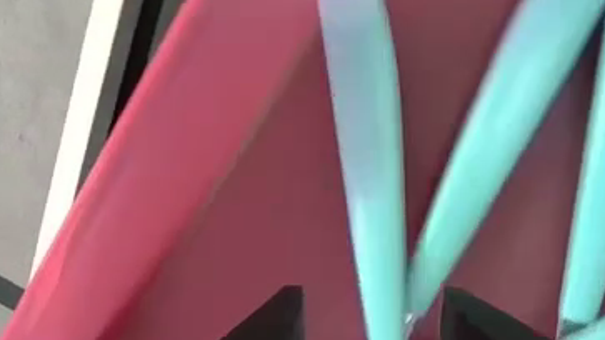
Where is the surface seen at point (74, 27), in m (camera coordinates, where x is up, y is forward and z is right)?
(0.282, 1.120, -0.455)

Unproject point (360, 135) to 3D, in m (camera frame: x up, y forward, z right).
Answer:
(0.010, 0.155, 0.017)

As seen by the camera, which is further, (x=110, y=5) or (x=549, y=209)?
(x=110, y=5)

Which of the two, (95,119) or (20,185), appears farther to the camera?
(20,185)

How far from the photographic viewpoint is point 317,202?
0.174m

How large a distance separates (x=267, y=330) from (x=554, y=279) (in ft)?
0.367

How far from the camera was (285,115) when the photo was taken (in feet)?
0.567

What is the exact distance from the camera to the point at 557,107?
0.497ft

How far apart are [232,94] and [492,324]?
0.327 ft

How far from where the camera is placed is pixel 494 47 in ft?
0.502

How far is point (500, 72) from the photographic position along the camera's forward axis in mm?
145

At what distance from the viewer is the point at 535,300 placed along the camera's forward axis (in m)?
0.160

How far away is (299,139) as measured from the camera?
0.173 m

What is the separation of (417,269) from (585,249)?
47mm

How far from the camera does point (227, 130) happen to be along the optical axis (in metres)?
0.170

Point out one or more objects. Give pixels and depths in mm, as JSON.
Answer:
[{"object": "teal handle", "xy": [364, 160], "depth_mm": 156}]

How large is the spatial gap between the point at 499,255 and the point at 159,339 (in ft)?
0.409

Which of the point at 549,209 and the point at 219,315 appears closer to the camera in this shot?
the point at 549,209
